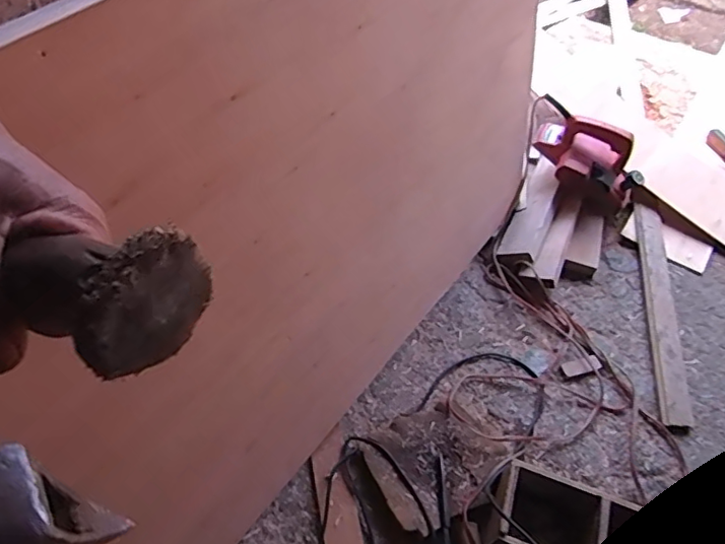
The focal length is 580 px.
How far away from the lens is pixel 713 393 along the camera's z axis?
112.9 cm

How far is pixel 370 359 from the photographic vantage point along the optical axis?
1.02 metres

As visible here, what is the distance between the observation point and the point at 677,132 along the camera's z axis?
161.1 cm

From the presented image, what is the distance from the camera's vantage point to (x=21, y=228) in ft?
0.80

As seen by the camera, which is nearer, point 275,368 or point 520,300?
point 275,368

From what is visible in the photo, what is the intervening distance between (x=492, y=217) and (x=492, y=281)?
156 millimetres

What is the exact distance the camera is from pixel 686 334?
1212 mm

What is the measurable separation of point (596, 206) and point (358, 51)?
851 mm

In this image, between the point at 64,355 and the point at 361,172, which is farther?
the point at 361,172

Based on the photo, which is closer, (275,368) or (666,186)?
(275,368)

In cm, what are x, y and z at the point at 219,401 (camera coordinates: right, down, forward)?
(-18.5, 16.7, 75.4)

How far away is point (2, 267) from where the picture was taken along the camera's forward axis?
9.33 inches

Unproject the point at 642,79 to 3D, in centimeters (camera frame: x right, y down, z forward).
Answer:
(83.6, -57.5, 174.2)

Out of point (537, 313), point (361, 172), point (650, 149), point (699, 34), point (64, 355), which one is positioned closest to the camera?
point (64, 355)

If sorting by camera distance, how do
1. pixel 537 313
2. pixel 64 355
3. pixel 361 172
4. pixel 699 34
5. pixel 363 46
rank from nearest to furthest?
pixel 64 355 → pixel 363 46 → pixel 361 172 → pixel 537 313 → pixel 699 34

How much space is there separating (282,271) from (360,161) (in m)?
0.18

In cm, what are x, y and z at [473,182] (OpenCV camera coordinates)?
(22.3, -18.0, 117.0)

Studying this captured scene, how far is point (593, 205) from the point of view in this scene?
1.31 m

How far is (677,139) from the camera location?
159.9cm

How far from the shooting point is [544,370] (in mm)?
1131

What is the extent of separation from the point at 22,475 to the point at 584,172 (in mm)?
1284

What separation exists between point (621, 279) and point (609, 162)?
0.26 metres

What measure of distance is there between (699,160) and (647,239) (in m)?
0.35
